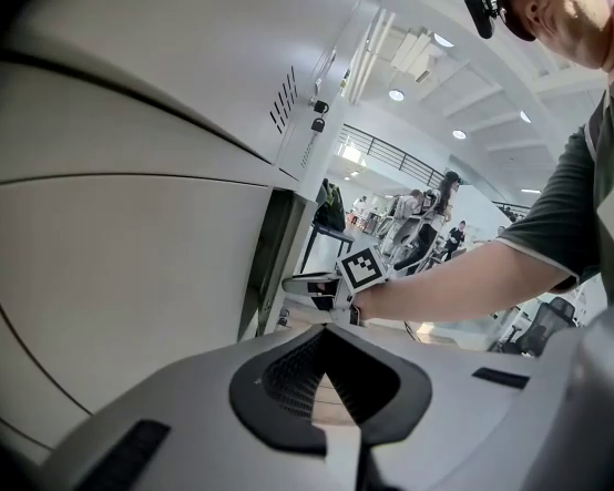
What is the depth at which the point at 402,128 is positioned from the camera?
4.59 meters

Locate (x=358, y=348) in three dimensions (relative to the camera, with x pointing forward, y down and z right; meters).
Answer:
(0.075, 0.053, 0.026)

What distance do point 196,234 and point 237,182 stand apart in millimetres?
68

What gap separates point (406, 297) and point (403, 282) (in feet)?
0.09

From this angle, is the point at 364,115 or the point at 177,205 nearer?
the point at 177,205

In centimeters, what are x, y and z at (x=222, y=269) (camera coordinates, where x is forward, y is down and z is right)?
(18.9, 2.9, -10.1)

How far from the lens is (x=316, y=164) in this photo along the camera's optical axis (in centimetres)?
54.4

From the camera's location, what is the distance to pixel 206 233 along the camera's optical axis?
13.4 cm

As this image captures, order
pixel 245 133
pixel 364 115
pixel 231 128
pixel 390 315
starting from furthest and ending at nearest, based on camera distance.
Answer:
pixel 364 115 → pixel 390 315 → pixel 245 133 → pixel 231 128

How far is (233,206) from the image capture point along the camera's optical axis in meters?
0.17

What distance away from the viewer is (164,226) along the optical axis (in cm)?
8.4

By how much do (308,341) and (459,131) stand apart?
690.8cm

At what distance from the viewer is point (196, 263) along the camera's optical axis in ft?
0.43

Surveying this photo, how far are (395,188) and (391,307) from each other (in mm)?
6661

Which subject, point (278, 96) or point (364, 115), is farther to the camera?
point (364, 115)

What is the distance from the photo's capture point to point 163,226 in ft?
0.27

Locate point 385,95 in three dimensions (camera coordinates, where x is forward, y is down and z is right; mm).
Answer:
(3893, -4725, 2353)

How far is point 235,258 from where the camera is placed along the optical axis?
222 mm

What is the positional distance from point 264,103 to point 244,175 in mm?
71

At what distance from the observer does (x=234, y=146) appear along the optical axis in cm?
12.2

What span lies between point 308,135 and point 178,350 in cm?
45.0

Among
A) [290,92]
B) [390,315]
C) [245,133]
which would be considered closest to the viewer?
[245,133]

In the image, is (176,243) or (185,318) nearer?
(176,243)
